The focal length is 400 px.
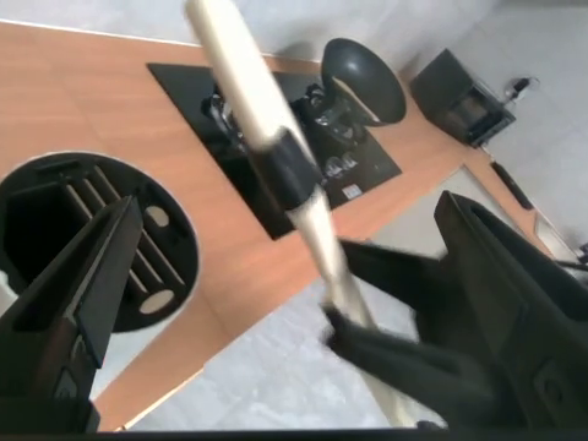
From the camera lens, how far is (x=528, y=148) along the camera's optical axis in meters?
1.85

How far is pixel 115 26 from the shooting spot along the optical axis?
730mm

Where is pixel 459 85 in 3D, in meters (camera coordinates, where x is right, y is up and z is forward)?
(0.651, 0.536, 1.636)

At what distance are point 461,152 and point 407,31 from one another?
1.899 ft

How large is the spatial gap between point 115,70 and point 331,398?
151.2 centimetres

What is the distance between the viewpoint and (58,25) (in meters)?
0.64

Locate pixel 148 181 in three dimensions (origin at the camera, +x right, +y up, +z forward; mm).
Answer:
(-115, 31, 307)

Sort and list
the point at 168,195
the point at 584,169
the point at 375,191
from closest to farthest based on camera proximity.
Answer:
the point at 168,195
the point at 375,191
the point at 584,169

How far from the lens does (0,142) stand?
45.2cm

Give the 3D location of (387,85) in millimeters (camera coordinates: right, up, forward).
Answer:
(268, 393, 1185)

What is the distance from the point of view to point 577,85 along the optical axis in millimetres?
1723

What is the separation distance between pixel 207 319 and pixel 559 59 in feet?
6.17

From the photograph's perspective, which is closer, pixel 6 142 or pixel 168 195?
pixel 168 195

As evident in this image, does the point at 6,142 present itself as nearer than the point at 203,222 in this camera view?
Yes

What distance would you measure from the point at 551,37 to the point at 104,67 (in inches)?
71.09

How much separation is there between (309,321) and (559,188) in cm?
124.0

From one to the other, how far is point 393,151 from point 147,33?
822 millimetres

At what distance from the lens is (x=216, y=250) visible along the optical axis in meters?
0.59

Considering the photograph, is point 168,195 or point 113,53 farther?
point 113,53

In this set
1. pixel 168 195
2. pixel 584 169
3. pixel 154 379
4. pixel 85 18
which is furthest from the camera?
pixel 584 169

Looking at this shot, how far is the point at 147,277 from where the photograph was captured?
25.7 centimetres

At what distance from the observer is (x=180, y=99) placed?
0.75m

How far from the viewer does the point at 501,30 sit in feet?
5.90
